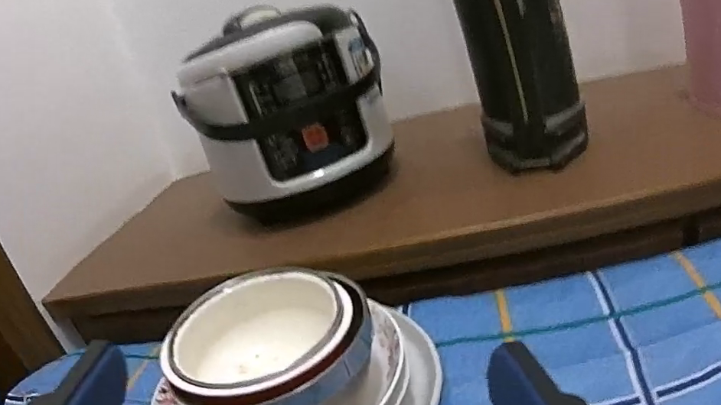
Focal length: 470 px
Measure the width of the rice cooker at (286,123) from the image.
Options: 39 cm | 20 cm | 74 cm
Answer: 20 cm
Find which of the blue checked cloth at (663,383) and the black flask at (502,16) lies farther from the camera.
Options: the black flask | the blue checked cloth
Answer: the black flask
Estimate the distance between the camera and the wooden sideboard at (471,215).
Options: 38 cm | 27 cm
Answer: 38 cm
